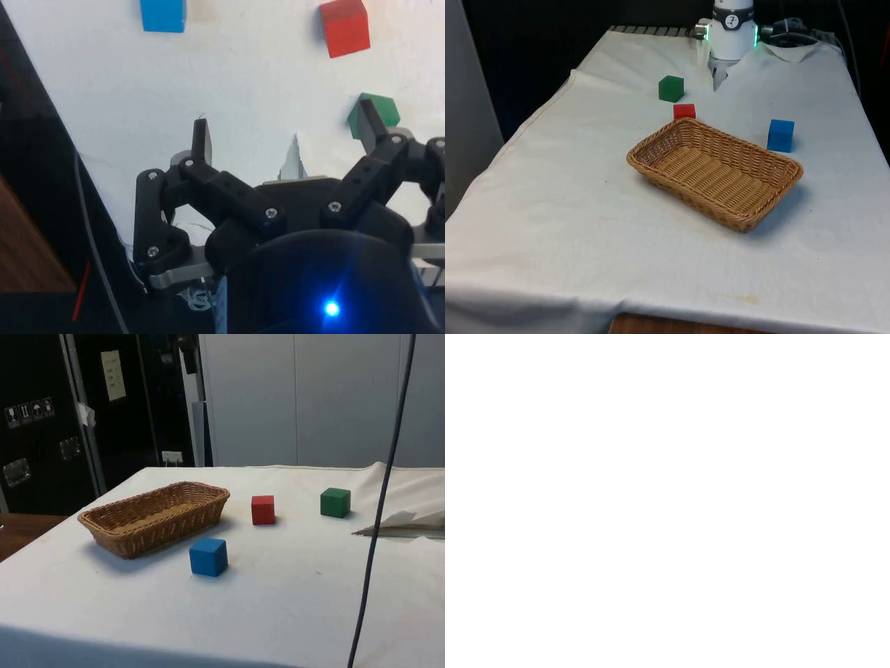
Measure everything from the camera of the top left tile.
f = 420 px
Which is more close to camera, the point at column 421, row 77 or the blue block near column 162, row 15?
blue block near column 162, row 15
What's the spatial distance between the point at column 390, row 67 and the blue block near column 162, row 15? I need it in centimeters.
31.9
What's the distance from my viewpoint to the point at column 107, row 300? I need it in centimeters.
115.9
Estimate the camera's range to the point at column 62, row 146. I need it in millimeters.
1597
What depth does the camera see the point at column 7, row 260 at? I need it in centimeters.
106.2
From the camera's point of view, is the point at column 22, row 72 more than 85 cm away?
Yep
